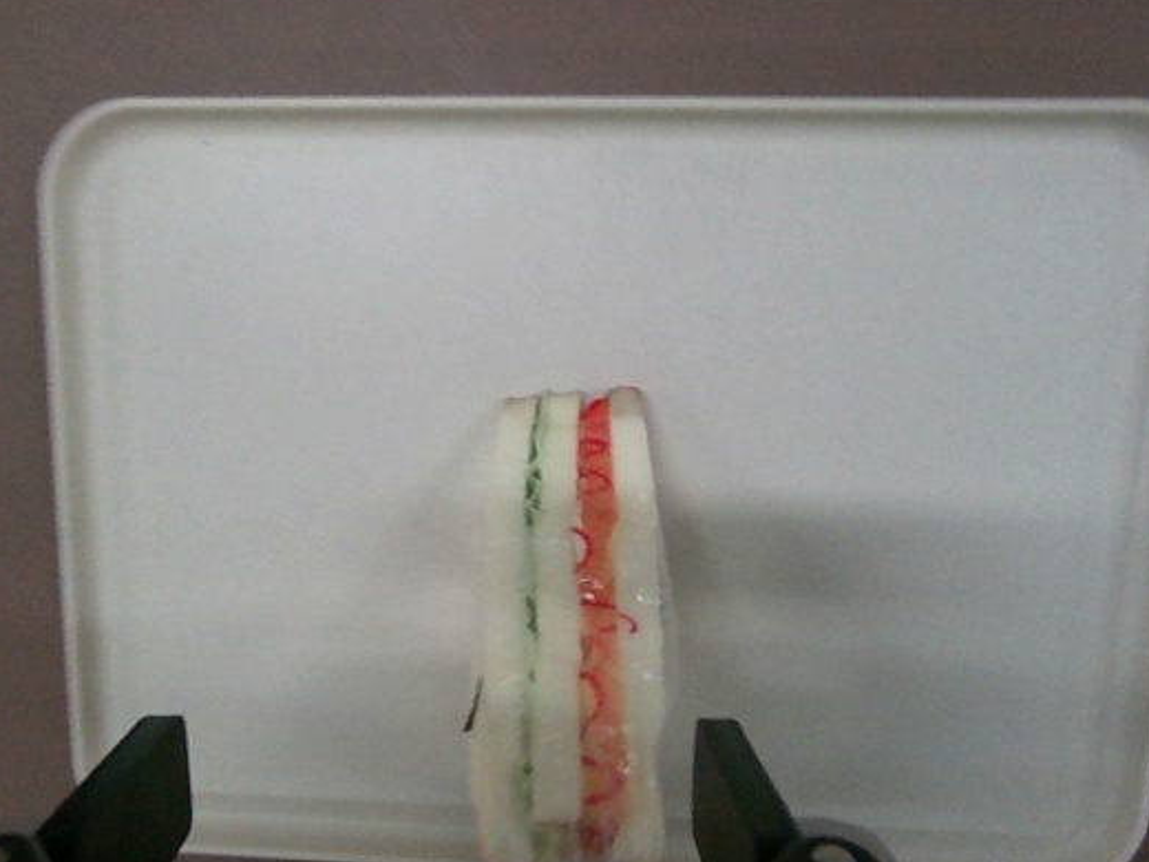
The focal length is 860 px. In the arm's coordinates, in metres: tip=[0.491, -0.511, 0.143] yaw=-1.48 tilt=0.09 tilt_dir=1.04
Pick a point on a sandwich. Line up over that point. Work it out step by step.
Sandwich: at (573, 655)
Going straight down, the gripper lands at: (482, 625)
Gap right in the image ~ 0.025 m
Gap up in the image ~ -0.005 m
Image right, in the arm's axes = (cos(yaw), sin(yaw)) = (cos(-1.48), sin(-1.48)) = (0.091, -0.996)
Image up, in the arm's axes = (-sin(yaw), cos(yaw)) = (0.996, 0.091)
Move = gap right * image right + gap up * image up = 0.025 * (0.091, -0.996) + (-0.005) * (0.996, 0.091) = (-0.003, -0.025) m
Target = tip + move = (0.491, -0.511) + (-0.003, -0.025) = (0.488, -0.536) m
Length of the move = sqrt((-0.003)**2 + (-0.025)**2) = 0.025 m
Lined up already (within 0.02 m)? 0.025 >= 0.02, so no
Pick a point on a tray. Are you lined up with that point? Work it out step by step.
Tray: at (244, 359)
Going straight down, the gripper lands at: (482, 625)
Gap right in the image ~ -0.088 m
Gap up in the image ~ 0.071 m
Image right, in the arm's axes = (cos(yaw), sin(yaw)) = (cos(-1.48), sin(-1.48)) = (0.091, -0.996)
Image up, in the arm's axes = (-sin(yaw), cos(yaw)) = (0.996, 0.091)
Move = gap right * image right + gap up * image up = -0.088 * (0.091, -0.996) + 0.071 * (0.996, 0.091) = (0.063, 0.094) m
Target = tip + move = (0.491, -0.511) + (0.063, 0.094) = (0.554, -0.417) m
Length of the move = sqrt(0.063**2 + 0.094**2) = 0.113 m
Lined up (within 0.02 m)? 0.113 >= 0.02, so no
